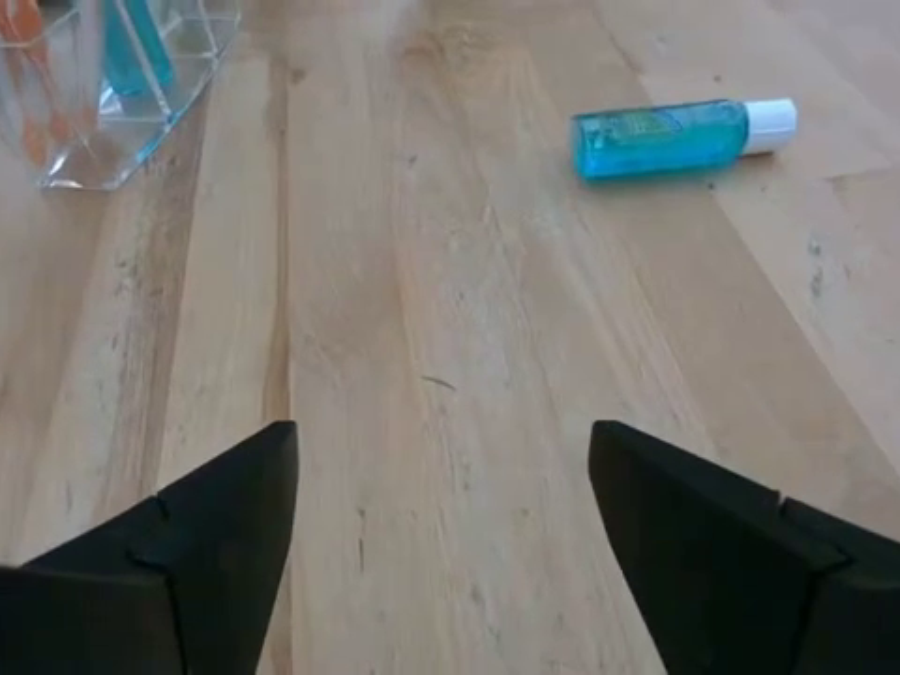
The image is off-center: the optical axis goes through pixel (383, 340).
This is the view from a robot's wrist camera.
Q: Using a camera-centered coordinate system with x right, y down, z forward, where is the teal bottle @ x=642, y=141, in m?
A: (0.112, -0.086, 0.262)
